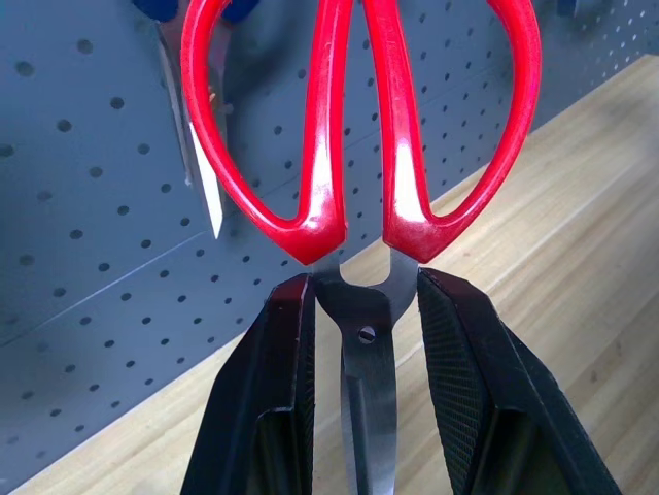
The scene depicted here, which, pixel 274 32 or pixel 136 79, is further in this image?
pixel 274 32

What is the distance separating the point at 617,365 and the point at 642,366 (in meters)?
0.014

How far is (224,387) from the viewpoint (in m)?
0.065

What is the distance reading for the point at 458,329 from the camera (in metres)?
0.072

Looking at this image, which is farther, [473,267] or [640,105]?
[640,105]

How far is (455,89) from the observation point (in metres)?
0.313

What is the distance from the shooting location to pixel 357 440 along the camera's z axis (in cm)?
9.9

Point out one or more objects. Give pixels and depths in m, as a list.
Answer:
- handles [397,133]: 0.088 m

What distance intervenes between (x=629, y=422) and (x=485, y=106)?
25.4 centimetres

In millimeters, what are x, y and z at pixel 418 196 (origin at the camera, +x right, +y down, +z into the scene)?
(21, -12, 90)

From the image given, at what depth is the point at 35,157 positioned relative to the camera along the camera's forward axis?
6.81 inches

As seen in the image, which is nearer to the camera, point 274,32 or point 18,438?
point 274,32

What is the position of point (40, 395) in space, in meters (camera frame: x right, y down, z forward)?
(-0.170, 0.087, 0.241)

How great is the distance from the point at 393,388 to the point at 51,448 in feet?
0.904

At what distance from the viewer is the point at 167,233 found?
231 millimetres

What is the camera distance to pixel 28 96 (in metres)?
0.160

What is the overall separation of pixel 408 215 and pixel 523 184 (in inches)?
13.35

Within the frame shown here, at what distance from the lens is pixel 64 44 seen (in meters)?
0.158
